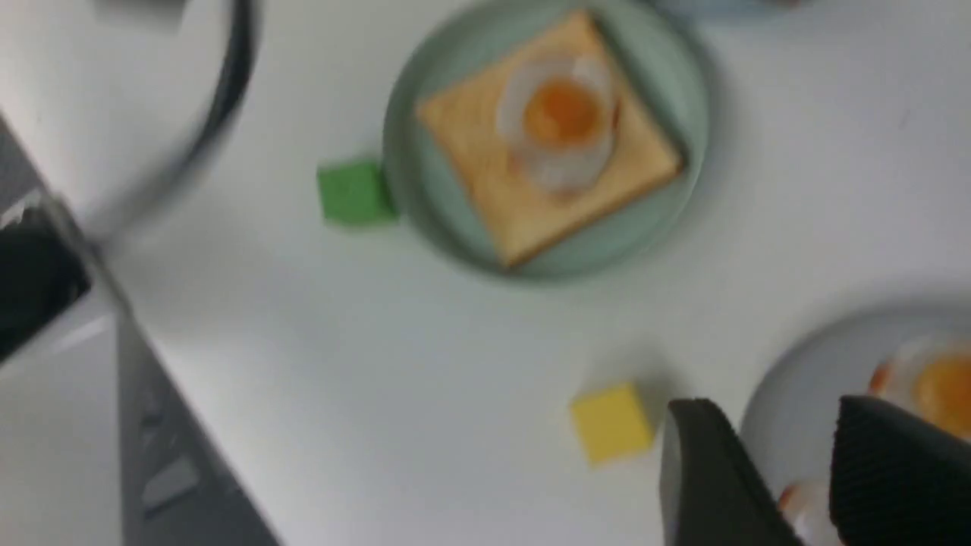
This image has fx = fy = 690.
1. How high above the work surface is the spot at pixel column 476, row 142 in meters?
0.02 metres
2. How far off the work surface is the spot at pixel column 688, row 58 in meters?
0.02 metres
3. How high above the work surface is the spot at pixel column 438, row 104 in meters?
0.02 metres
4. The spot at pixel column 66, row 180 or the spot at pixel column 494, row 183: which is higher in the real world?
the spot at pixel column 494, row 183
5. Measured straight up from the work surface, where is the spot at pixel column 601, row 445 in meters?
0.04 metres
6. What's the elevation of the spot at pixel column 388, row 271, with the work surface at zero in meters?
0.00 metres
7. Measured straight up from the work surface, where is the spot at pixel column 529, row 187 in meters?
0.02 metres
